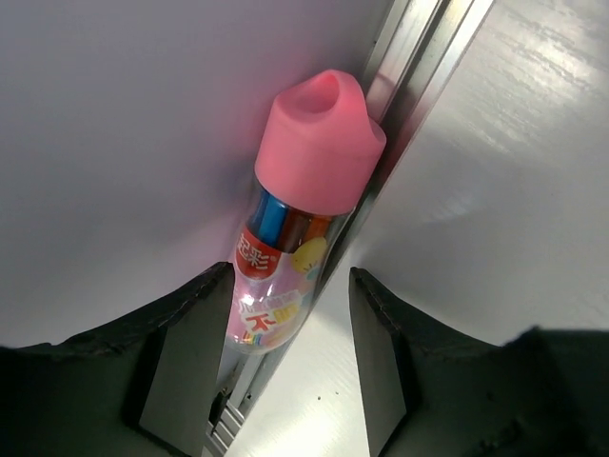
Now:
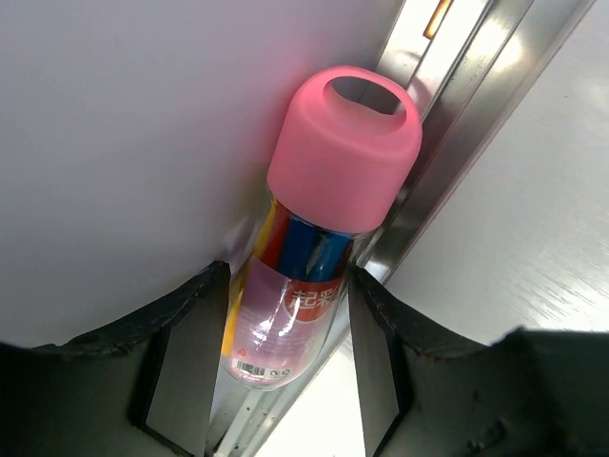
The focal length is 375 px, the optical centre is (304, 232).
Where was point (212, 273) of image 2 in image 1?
on the gripper
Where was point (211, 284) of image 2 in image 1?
on the gripper
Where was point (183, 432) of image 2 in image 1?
on the gripper
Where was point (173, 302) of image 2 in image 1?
on the gripper
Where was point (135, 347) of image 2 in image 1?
on the gripper
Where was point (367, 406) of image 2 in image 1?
on the gripper
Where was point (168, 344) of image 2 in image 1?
on the gripper
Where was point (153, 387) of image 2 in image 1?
on the gripper
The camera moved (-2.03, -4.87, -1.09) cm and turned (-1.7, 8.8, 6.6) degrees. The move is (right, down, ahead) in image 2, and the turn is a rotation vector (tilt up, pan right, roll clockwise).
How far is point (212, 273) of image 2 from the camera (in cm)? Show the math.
Match in image 1: it moves with the camera, so can't triangulate
Depth by eye ~ 12.8 cm
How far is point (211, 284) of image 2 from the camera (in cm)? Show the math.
Match in image 1: it moves with the camera, so can't triangulate
Depth by eye ~ 12.1 cm
